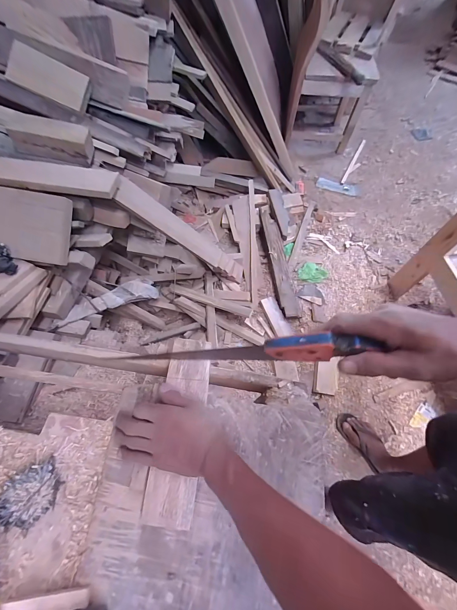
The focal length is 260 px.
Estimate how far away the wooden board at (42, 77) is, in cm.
82.6
